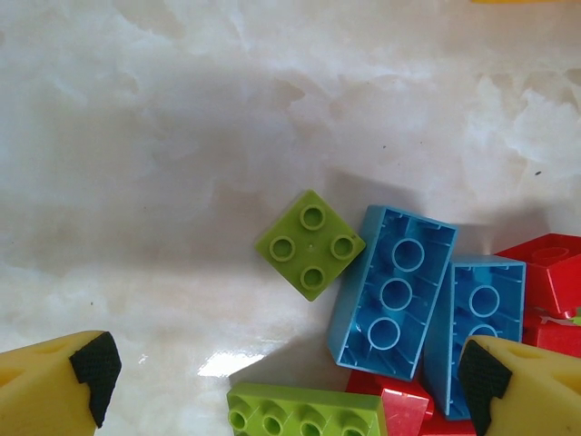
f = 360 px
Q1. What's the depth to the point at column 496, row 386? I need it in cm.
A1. roughly 7.9 centimeters

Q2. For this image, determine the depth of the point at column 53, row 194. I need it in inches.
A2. roughly 5.7 inches

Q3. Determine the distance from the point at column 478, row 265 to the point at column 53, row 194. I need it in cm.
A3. roughly 17.3 centimeters

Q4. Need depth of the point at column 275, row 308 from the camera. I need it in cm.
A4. roughly 15.7 centimeters

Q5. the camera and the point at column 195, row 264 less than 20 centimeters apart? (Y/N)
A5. Y

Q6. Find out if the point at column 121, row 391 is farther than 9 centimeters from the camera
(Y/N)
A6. Y

